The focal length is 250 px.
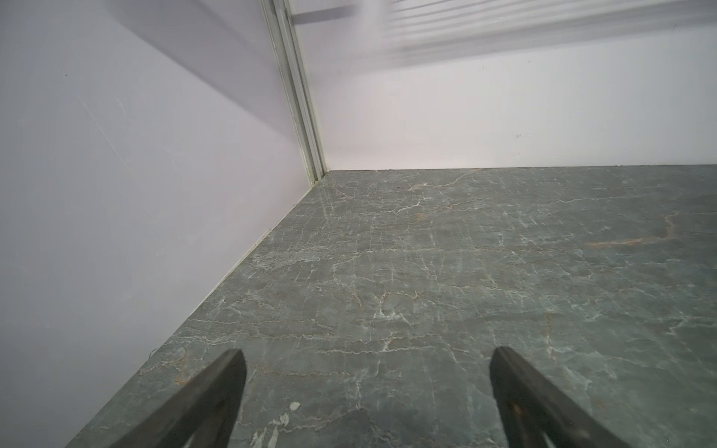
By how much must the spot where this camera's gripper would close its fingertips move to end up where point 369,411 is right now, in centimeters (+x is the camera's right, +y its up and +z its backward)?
(0.5, -7.5, -8.1)

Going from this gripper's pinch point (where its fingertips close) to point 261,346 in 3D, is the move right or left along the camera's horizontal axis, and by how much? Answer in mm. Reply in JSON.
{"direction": "left", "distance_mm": 92}

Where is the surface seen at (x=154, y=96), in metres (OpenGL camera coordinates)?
(-0.238, 0.134, -0.288)

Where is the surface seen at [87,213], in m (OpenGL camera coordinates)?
(-0.260, 0.006, -0.238)

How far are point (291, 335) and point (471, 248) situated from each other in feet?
0.693

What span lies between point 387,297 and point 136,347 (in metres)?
0.278

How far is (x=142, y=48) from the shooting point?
276mm

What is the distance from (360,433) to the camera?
0.167 m

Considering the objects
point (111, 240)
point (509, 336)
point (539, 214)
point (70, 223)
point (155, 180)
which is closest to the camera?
point (509, 336)

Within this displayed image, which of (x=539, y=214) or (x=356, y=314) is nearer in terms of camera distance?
(x=356, y=314)

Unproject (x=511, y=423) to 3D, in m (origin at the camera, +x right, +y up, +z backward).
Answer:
(0.044, -0.055, -0.073)

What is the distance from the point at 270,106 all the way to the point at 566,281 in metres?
0.495

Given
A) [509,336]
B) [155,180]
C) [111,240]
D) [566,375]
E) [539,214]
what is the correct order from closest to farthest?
[566,375] → [509,336] → [111,240] → [155,180] → [539,214]

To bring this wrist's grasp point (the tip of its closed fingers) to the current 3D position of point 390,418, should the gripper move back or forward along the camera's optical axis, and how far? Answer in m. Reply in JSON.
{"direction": "forward", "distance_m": 0.076}

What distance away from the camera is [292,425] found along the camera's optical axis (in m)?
0.177

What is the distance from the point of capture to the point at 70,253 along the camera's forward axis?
228 mm

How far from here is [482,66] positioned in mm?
408

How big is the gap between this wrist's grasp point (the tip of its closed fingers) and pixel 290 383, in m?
0.139

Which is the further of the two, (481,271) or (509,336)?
(481,271)

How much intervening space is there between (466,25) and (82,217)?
531mm

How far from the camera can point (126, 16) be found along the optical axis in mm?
262

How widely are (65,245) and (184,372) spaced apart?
0.495 ft

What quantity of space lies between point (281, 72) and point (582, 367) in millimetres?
572

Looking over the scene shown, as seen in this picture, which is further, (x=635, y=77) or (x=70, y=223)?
(x=635, y=77)

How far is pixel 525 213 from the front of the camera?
0.322m

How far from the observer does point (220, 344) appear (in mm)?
240

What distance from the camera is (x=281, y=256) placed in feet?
1.090
